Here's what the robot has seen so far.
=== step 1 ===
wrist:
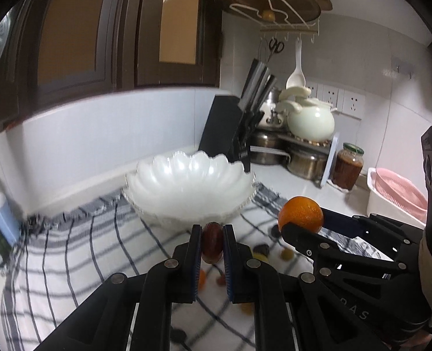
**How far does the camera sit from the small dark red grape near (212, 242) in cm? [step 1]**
11.0

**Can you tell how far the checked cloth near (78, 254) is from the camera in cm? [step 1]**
23.1

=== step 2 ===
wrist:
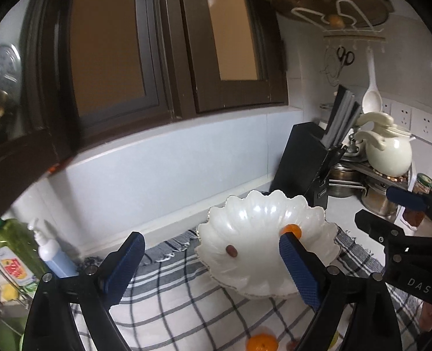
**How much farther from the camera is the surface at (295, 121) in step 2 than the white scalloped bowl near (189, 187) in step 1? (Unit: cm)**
8.1

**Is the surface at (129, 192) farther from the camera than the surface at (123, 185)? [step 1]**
No.

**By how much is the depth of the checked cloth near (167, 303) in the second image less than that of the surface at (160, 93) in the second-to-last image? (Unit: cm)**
18.4

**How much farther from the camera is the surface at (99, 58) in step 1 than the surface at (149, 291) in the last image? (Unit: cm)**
8.8

